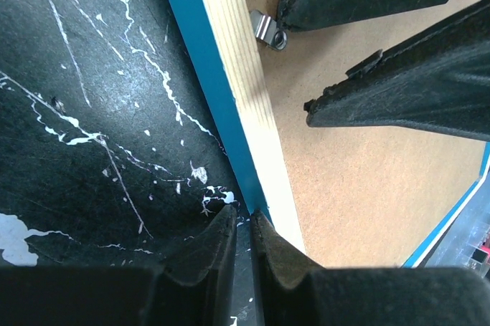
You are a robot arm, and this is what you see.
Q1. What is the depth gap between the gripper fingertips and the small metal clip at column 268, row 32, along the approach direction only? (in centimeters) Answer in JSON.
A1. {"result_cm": 2.5}

